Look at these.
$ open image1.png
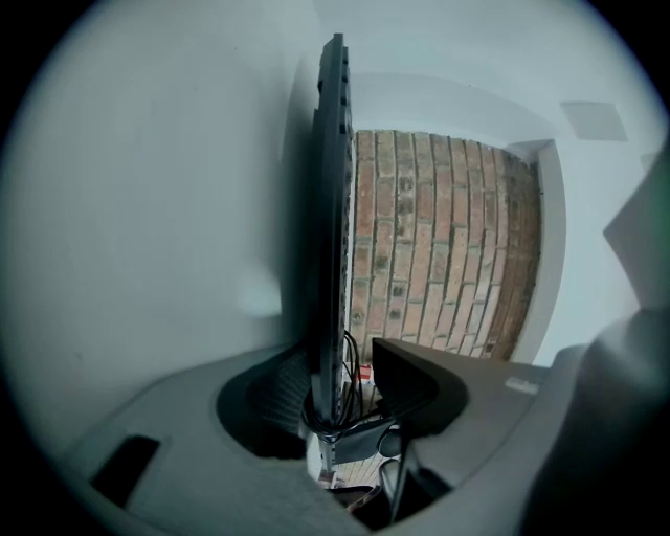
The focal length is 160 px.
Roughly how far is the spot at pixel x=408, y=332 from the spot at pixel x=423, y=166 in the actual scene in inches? 21.9
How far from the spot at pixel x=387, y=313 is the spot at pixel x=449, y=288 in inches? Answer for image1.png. 8.8
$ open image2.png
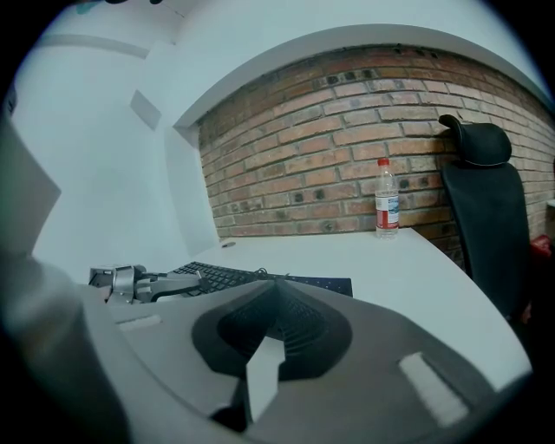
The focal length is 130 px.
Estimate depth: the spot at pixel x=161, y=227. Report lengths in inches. 20.3
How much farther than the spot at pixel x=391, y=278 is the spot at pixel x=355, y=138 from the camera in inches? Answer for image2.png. 6.8
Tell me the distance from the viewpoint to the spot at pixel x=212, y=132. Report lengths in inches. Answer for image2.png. 24.1
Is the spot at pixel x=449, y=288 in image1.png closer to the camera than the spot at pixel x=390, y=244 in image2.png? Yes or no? No.
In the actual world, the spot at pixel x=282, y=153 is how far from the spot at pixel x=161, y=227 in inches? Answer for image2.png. 26.0
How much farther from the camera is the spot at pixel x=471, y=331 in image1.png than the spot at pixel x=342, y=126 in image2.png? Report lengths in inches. 3.1
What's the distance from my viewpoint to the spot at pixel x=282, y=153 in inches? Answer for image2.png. 19.4
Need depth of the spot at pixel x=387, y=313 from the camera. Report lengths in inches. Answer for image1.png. 20.0
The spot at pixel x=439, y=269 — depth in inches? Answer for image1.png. 17.9
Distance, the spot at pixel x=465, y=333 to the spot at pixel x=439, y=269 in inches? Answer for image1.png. 11.1
